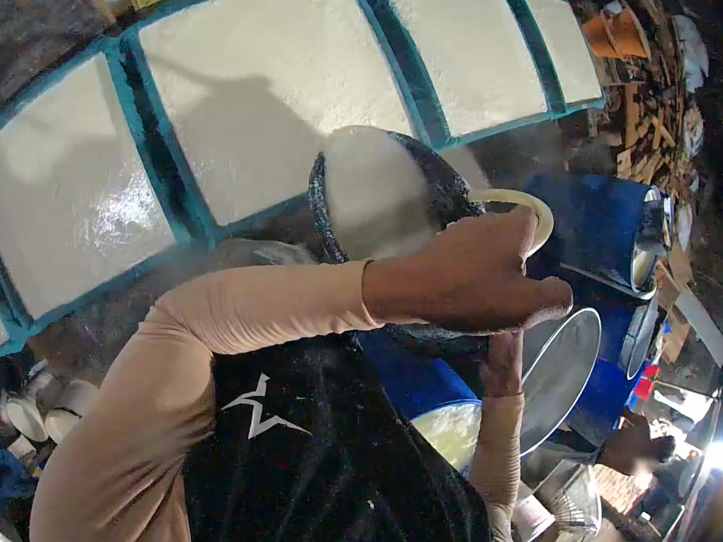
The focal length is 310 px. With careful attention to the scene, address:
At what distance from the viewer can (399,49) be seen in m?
0.571

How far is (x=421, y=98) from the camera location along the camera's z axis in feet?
2.022

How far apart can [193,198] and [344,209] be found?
28.5cm

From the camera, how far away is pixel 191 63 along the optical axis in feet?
1.395

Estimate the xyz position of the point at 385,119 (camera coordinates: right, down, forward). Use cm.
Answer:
(6.2, -32.0, 60.6)

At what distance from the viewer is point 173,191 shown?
0.485 m

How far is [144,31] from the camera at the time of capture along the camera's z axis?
0.357 meters

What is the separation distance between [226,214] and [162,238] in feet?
0.461

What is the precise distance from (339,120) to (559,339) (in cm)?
159.4

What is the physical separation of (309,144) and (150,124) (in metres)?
0.315

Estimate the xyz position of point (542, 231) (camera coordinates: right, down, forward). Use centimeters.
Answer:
(17.0, -3.4, 25.2)

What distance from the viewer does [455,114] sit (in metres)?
0.656

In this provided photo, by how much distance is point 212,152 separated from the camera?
0.493 metres

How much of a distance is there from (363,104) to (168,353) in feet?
1.921

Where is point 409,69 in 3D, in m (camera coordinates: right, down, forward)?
(0.131, -0.449, 0.593)

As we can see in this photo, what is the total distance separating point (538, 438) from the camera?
5.248ft

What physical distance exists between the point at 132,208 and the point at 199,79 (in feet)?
0.940

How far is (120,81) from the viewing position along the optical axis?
37.4 centimetres
